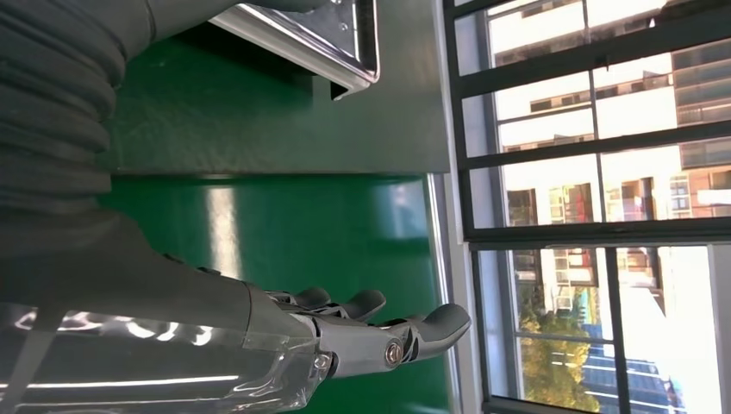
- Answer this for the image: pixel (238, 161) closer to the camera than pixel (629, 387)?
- yes
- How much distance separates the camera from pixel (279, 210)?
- approximately 1.5 feet
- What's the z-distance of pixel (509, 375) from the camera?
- approximately 10.6 feet
